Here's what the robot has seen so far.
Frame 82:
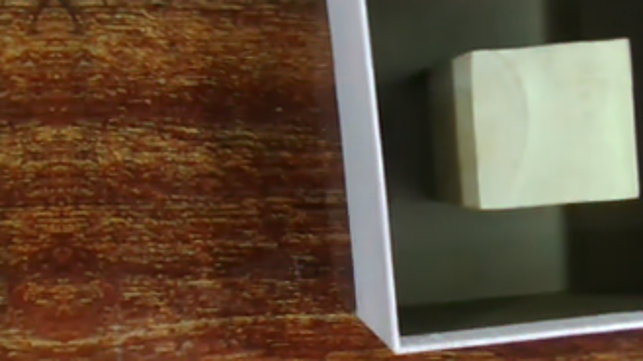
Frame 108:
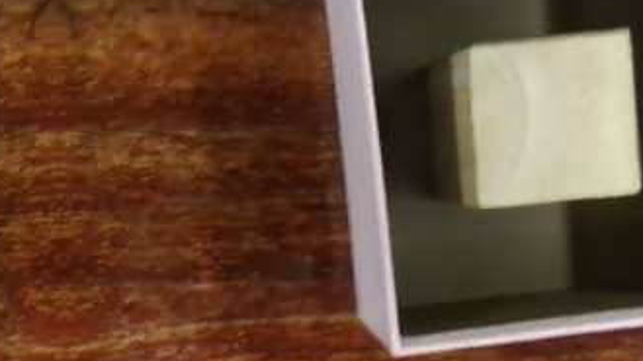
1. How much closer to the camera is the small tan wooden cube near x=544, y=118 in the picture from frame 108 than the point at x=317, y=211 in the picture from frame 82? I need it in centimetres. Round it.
6 cm
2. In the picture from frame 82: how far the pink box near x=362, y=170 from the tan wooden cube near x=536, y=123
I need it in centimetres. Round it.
7 cm
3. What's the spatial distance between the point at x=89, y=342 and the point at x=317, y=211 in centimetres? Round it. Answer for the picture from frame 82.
12 cm
